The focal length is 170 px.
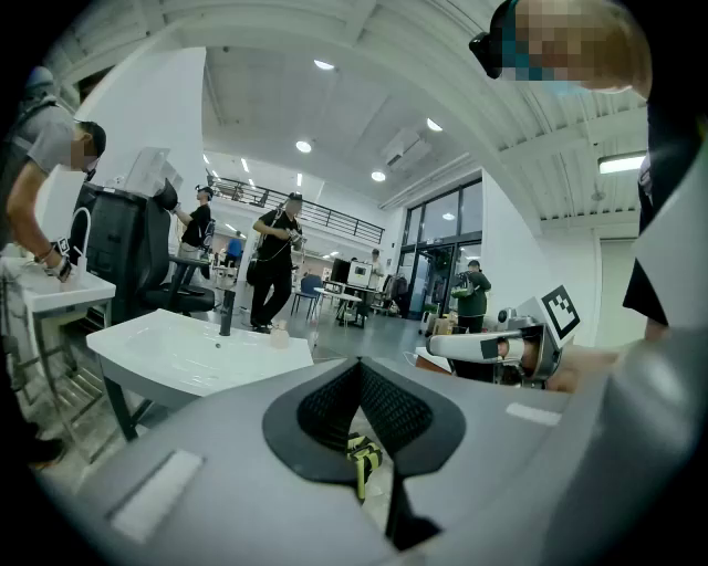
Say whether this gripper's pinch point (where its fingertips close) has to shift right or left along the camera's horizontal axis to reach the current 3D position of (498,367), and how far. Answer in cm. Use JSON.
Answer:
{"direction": "right", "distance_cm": 15.3}

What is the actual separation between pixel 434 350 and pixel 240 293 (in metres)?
4.136

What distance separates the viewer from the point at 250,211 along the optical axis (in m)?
4.929

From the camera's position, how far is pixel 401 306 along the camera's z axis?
5517 mm

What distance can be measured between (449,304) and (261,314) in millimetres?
4253

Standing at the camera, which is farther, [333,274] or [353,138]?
[353,138]

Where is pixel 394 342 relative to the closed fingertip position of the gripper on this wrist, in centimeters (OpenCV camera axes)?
(62.9, 100.9, 255.0)

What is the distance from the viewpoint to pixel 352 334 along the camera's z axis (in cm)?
260.4

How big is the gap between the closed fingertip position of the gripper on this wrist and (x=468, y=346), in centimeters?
11.7

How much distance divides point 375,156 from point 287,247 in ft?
17.685

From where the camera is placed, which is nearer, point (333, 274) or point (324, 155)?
point (333, 274)

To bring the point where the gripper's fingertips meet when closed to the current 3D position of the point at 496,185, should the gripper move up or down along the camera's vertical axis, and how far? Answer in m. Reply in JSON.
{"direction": "up", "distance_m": 2.225}

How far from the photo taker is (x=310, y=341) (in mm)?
1917

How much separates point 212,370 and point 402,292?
5.511 m

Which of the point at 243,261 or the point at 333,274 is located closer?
the point at 333,274

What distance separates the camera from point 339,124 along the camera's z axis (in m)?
4.009

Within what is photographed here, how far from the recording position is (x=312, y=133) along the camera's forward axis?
4348 millimetres

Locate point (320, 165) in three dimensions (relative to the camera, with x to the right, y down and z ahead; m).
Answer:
(-1.421, -4.490, 5.772)

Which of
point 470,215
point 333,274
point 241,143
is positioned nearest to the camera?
point 333,274

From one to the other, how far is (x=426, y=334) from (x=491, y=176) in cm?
307.9

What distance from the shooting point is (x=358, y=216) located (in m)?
6.921

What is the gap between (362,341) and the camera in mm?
2366

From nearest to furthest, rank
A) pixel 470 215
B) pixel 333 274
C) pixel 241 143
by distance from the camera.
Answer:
pixel 333 274 < pixel 470 215 < pixel 241 143

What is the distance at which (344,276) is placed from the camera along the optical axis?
10.466 feet

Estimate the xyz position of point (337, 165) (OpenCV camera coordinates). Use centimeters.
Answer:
(-71.0, -440.0, 571.0)

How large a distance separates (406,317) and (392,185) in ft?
17.469

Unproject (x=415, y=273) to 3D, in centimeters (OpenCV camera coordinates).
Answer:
(198.7, -17.8, 543.9)
